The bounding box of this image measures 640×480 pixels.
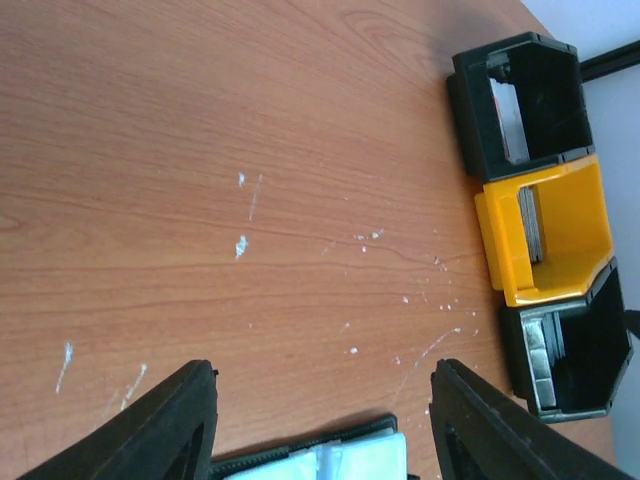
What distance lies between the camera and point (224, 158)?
21.6cm

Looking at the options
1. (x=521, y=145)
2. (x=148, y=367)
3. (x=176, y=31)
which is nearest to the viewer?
(x=148, y=367)

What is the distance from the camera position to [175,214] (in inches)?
7.67

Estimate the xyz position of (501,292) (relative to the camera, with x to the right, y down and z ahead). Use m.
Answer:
(0.201, 0.056, 0.423)

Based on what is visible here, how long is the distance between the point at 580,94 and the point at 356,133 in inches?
12.55

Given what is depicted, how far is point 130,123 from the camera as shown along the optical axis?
18.5cm

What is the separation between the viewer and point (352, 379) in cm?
26.2

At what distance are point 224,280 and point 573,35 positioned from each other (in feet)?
2.41

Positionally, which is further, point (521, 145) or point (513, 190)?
point (521, 145)

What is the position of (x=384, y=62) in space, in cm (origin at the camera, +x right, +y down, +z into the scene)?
(5.7, -15.0, 32.6)

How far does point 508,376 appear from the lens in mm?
412

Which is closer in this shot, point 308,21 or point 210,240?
point 210,240

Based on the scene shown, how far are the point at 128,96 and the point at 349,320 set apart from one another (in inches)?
7.31

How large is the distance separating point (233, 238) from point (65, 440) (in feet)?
0.38

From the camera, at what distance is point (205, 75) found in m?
0.21

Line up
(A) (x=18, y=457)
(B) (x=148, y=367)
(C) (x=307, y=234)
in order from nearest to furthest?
(A) (x=18, y=457) → (B) (x=148, y=367) → (C) (x=307, y=234)

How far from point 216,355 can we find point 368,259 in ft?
0.43

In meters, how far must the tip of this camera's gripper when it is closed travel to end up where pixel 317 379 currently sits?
0.16

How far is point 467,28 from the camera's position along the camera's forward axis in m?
0.44

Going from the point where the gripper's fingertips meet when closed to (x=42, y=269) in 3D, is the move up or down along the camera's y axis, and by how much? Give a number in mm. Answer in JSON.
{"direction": "up", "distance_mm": 23}

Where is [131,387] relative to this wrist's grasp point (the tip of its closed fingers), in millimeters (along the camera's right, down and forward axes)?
(-84, 30, 78)

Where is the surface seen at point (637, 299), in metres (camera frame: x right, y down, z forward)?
(0.539, 0.098, 0.650)

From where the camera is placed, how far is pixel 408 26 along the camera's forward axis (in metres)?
0.36

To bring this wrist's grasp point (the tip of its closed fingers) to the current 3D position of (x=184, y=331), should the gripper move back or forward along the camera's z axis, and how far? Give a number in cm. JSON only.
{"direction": "forward", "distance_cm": 9.6}

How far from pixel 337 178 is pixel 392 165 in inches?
2.61

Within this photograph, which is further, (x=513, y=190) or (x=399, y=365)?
(x=513, y=190)

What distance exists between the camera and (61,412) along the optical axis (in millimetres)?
155
